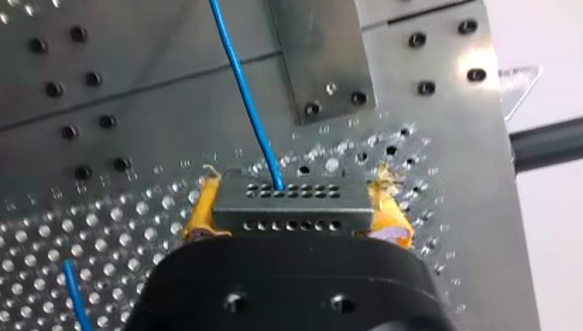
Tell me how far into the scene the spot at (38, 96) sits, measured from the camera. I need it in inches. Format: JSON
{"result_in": 12.6}

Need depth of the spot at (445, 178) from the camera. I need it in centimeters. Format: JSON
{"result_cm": 30.0}

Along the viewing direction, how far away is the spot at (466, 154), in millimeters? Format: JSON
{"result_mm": 296}

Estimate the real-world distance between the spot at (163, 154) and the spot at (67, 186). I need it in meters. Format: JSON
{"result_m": 0.075}

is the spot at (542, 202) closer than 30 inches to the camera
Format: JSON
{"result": true}

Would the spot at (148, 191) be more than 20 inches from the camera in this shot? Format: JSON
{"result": false}

